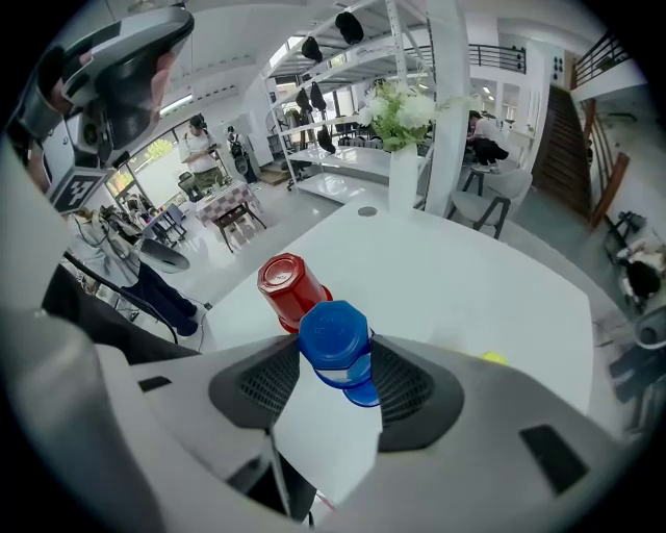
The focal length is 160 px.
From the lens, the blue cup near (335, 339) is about 10 cm away.
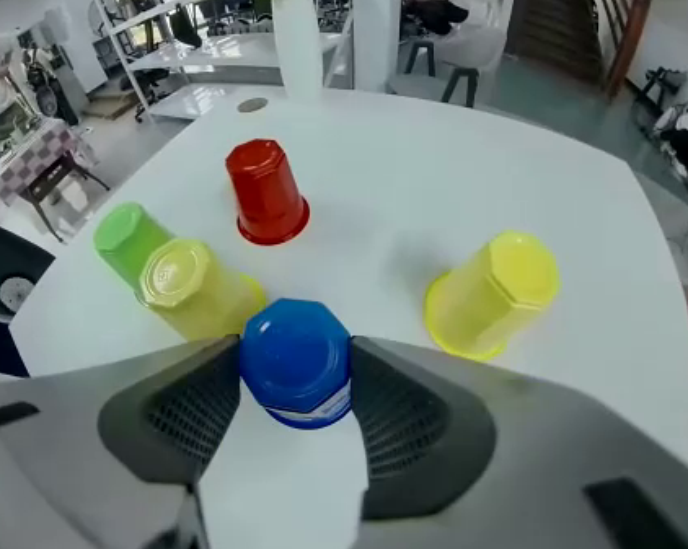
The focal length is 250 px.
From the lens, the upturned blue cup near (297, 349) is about 11 cm away.
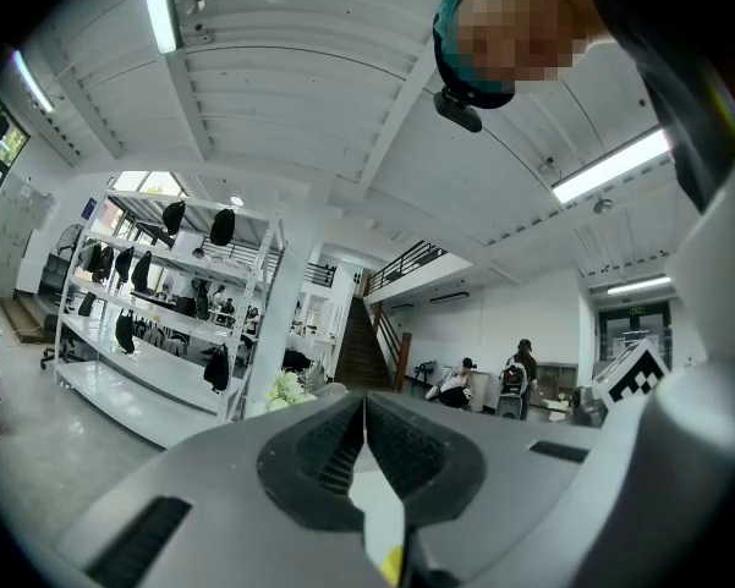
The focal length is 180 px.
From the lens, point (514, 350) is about 278 cm away.
